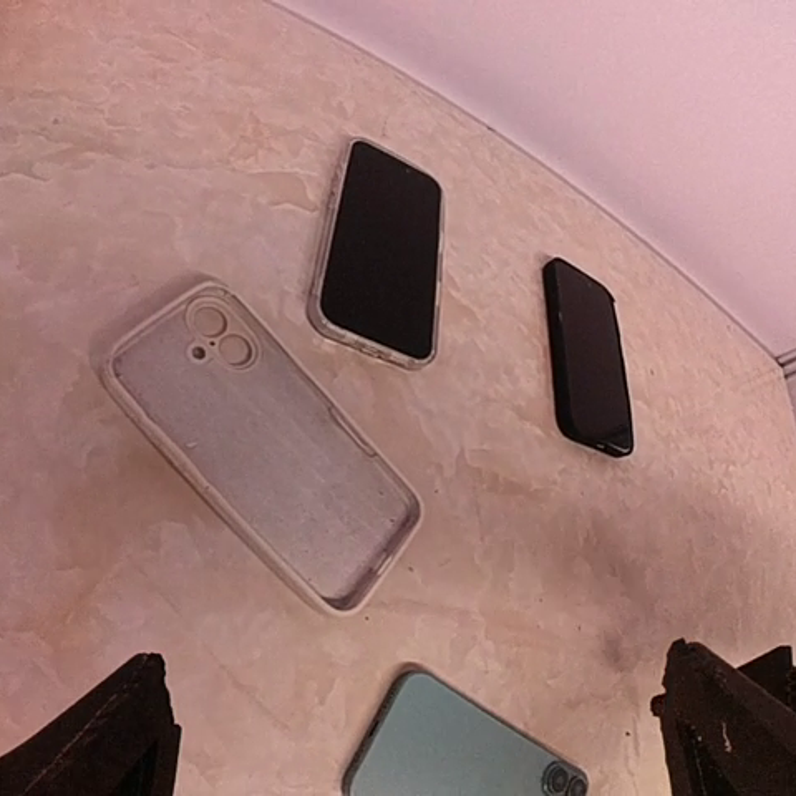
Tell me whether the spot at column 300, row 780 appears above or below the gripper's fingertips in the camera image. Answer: below
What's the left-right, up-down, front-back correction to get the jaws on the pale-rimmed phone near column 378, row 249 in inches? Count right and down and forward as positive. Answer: -0.7, -0.8, 10.4
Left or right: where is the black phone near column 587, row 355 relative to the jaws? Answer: right
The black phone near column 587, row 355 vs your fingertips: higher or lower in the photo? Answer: higher
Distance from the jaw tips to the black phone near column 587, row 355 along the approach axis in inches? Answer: 12.5
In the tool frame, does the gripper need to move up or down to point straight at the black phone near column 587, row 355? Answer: down
